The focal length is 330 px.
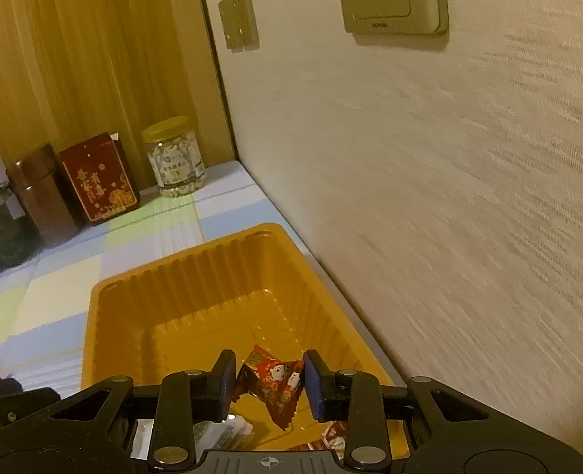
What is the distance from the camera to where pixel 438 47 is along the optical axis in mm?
127

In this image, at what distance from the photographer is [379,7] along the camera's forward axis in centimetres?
14.3

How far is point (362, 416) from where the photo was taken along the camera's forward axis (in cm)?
6.8

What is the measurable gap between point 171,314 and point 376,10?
0.332 m

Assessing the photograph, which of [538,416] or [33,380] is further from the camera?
[33,380]

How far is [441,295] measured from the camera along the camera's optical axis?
0.186m

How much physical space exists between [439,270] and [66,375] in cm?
37.8

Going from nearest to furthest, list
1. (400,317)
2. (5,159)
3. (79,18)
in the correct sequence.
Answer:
1. (400,317)
2. (79,18)
3. (5,159)

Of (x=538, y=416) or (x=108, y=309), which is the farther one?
(x=108, y=309)

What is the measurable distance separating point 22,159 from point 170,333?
1.546 feet

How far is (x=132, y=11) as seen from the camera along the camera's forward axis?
495 millimetres

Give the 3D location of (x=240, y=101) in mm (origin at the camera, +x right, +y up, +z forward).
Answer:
(-84, 236, 548)

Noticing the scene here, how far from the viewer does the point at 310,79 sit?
0.880 ft

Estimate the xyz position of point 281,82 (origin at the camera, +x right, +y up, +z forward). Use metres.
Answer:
(-0.008, 0.166, 0.335)

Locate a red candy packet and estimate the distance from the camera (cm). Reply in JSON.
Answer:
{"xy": [275, 384], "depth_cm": 12.4}

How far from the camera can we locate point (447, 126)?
0.144 meters

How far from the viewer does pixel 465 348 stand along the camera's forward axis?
6.75 inches

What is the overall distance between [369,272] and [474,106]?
7.03 inches
